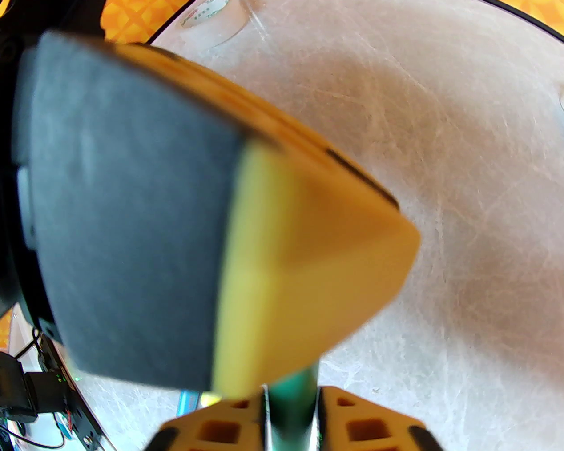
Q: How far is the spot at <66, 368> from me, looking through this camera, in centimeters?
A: Approximately 28.7 cm.
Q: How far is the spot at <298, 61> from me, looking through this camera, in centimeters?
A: Approximately 27.1 cm.
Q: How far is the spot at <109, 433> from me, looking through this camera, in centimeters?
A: Approximately 23.5 cm.
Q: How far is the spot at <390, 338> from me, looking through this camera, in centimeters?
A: Approximately 17.5 cm.
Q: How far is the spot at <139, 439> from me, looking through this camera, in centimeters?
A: Approximately 21.9 cm.
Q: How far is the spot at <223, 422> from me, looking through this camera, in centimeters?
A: Approximately 6.3 cm.
